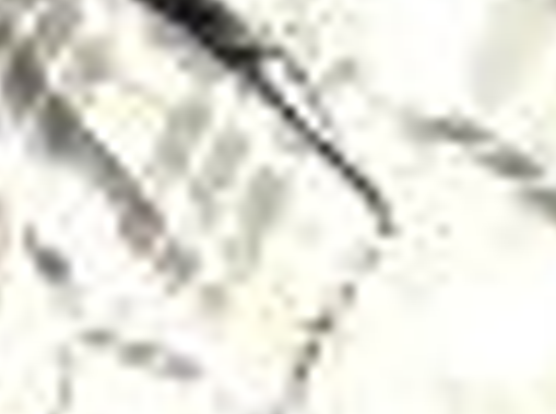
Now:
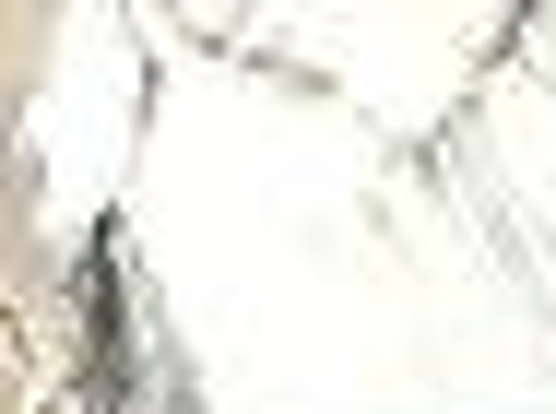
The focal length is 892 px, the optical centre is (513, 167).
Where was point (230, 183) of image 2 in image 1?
out of view
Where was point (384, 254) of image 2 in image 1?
out of view
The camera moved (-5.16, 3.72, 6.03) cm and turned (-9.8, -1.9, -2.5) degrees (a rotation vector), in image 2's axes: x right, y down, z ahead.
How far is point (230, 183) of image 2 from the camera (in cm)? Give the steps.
In image 1: out of view, so can't triangulate
Depth by eye ≈ 36.3 cm
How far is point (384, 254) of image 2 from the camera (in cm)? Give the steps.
In image 1: out of view, so can't triangulate
Depth by eye ≈ 30.4 cm
